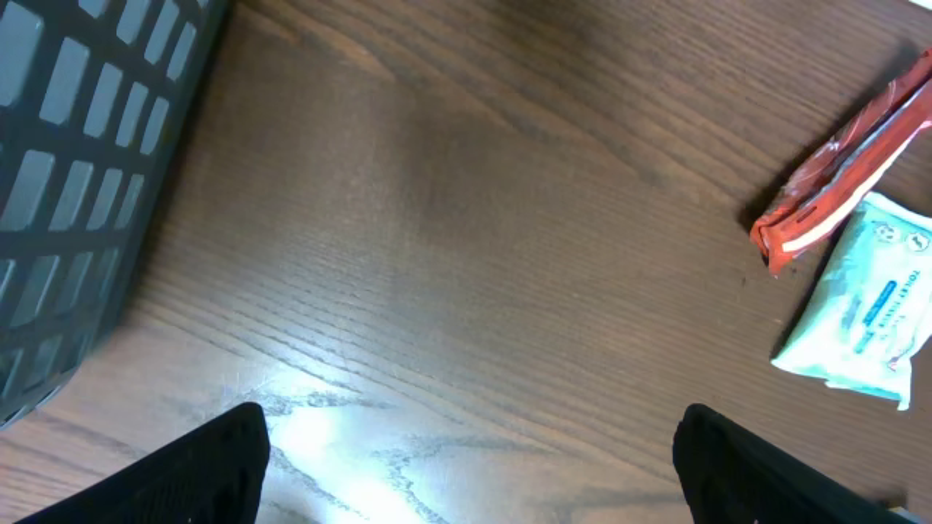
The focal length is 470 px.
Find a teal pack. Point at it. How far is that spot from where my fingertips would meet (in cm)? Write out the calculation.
Where the fingertips would meet: at (464, 430), depth ≈ 9.5 cm
Teal pack: at (862, 329), depth ≈ 28.7 cm
Forward = object depth - fingertip depth = 28.7 - 9.5 = 19.2 cm
Right of the fingertips ≈ 24.3 cm
Down from the fingertips ≈ 0.7 cm
Straight-line distance = sqrt(forward^2 + right^2 + down^2) = sqrt(19.2^2 + 24.3^2 + 0.7^2) = 31.0 cm
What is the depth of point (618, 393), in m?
0.304
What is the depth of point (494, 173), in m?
0.287
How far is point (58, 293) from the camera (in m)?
0.181
